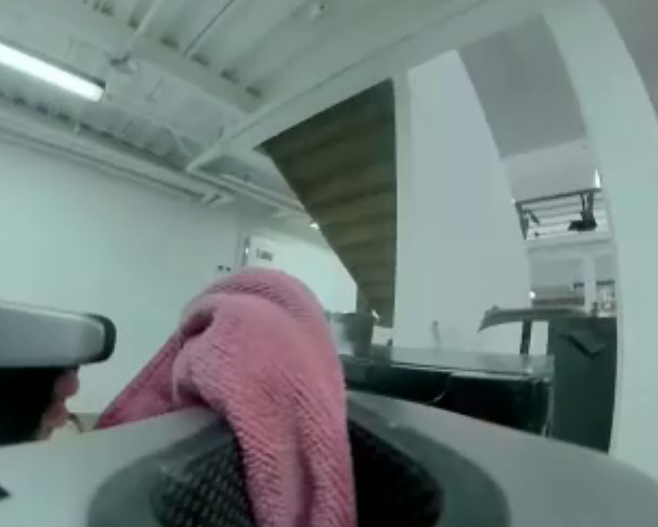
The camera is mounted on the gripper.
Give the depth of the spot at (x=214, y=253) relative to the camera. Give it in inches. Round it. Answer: around 149 in
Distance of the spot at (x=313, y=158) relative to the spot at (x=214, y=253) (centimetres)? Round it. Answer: around 180 cm
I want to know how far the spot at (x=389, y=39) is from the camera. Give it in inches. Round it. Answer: around 59 in
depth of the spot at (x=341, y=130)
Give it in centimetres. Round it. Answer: around 241 cm
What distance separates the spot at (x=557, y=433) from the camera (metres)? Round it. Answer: around 1.14 m
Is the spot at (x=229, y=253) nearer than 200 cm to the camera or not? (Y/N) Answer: N
